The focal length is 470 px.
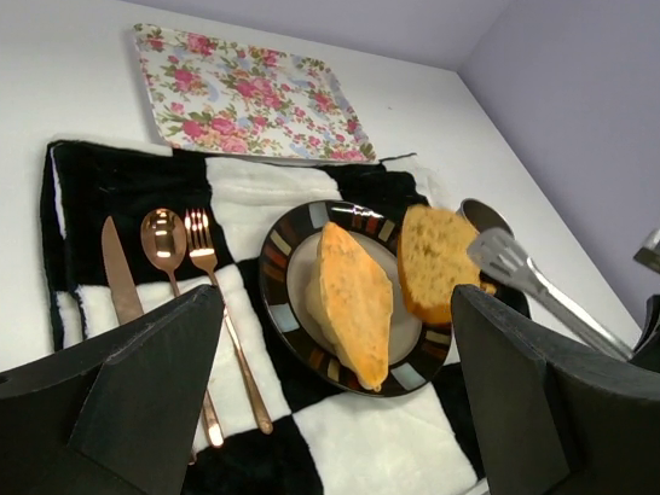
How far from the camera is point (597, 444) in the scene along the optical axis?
6.0 centimetres

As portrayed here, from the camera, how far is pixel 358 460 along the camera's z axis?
391mm

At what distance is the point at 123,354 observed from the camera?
0.090 m

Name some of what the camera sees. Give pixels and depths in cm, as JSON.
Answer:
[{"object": "wedge", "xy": [355, 302], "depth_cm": 42.8}, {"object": "plate", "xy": [279, 296], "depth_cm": 43.7}, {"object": "chunk", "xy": [436, 262], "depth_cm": 45.8}]

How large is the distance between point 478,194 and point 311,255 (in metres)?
0.376

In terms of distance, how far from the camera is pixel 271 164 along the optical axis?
21.97 inches

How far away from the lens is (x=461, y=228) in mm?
481

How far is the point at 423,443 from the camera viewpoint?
1.413ft

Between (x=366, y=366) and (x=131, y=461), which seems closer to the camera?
(x=131, y=461)

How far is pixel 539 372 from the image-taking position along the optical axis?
7.9 centimetres

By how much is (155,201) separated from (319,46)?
0.479 metres

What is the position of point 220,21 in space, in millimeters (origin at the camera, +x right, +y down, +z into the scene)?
(-162, -336, 701)

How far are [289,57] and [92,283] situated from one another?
0.473 m

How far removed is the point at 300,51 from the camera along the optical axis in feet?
2.473

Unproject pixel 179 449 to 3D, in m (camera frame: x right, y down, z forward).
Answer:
(-0.036, 0.048, 0.115)

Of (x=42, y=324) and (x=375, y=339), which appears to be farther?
(x=375, y=339)

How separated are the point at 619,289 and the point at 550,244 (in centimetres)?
15.3

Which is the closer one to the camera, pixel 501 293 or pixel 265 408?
pixel 265 408
